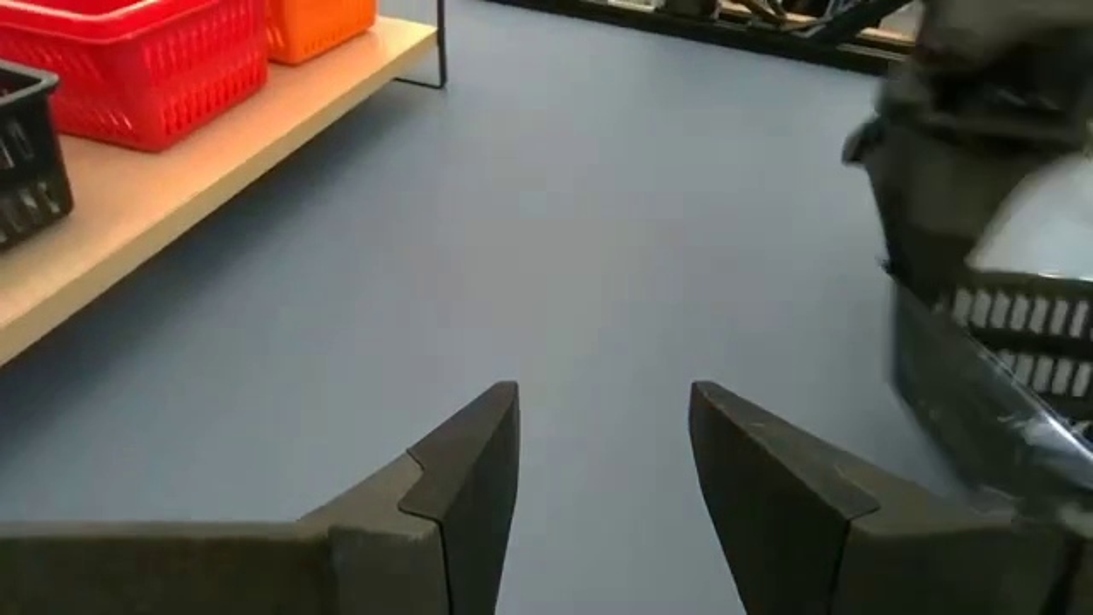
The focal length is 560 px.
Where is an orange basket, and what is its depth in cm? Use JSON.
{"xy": [309, 24], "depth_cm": 33.6}
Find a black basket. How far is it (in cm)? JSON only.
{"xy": [36, 193], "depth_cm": 20.8}
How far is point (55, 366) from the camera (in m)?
0.221
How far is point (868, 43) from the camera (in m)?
0.569
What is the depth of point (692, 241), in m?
0.331
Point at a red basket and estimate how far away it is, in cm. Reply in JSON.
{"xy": [157, 60], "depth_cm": 24.4}
